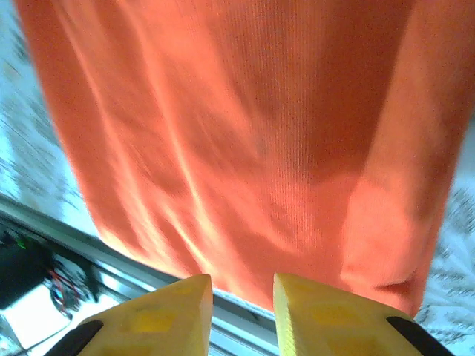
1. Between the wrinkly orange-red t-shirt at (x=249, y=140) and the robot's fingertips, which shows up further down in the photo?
the robot's fingertips
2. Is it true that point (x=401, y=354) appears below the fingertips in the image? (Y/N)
Y
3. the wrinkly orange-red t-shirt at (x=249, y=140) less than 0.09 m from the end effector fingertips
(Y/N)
Y
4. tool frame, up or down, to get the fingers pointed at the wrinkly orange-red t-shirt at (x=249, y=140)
up
